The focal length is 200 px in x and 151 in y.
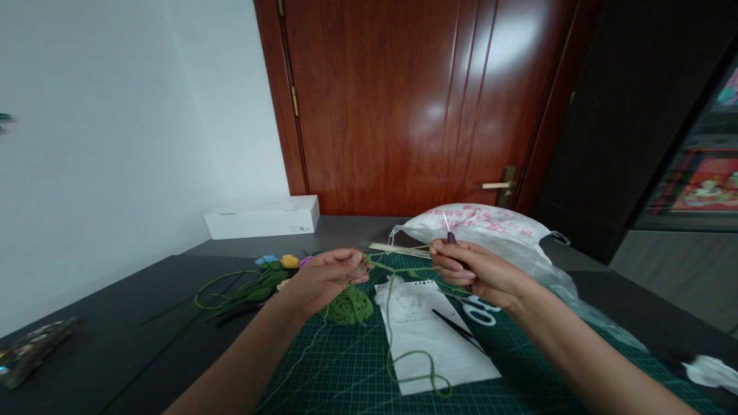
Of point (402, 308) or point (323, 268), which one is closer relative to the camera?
point (323, 268)

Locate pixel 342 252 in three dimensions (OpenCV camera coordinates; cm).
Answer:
(-3.8, 8.4, 28.8)

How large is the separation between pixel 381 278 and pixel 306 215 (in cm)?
39.7

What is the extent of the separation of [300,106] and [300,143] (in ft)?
0.596

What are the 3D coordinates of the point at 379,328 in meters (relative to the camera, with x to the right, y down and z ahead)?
(0.018, 0.278, 0.357)

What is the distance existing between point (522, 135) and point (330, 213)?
910 mm

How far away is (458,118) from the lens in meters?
0.725

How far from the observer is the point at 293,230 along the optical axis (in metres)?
0.729

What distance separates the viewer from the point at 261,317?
0.237 metres

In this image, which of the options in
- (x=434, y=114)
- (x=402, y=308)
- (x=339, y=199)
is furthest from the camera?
(x=339, y=199)

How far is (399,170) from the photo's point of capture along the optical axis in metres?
0.837

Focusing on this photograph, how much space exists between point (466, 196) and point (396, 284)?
63.5 cm

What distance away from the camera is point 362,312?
1.110 ft

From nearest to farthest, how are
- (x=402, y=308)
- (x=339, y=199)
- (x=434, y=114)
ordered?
(x=402, y=308), (x=434, y=114), (x=339, y=199)

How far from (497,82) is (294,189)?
3.164ft

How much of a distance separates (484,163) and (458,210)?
417 mm

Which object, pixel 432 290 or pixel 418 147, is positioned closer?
pixel 432 290

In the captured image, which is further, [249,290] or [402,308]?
[249,290]

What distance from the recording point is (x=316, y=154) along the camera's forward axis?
0.846 metres

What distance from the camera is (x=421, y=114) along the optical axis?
72.9 cm

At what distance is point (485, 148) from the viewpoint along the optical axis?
760mm

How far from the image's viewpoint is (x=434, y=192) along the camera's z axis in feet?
2.811

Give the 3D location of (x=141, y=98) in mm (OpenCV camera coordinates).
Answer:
(-855, -544, 732)
